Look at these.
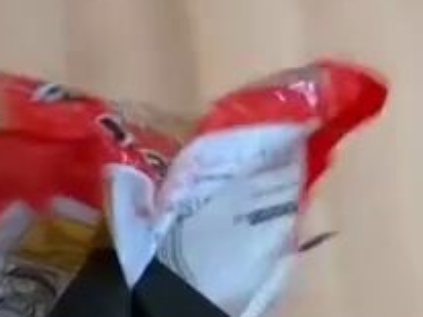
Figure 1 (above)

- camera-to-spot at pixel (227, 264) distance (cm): 12
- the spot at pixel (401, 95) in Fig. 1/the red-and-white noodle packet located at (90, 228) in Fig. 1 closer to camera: red-and-white noodle packet located at (90, 228) in Fig. 1
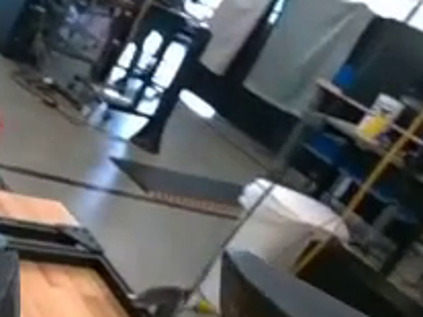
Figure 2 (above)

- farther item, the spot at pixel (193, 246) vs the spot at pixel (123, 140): spot at pixel (123, 140)
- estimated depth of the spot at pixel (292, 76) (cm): 474
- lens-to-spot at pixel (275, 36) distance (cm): 490
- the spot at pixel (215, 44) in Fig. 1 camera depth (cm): 25
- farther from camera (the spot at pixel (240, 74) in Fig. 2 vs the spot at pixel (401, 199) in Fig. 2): spot at pixel (240, 74) in Fig. 2
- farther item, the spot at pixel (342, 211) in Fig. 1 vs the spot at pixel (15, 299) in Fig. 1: spot at pixel (342, 211) in Fig. 1
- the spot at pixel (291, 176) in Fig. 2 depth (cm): 433
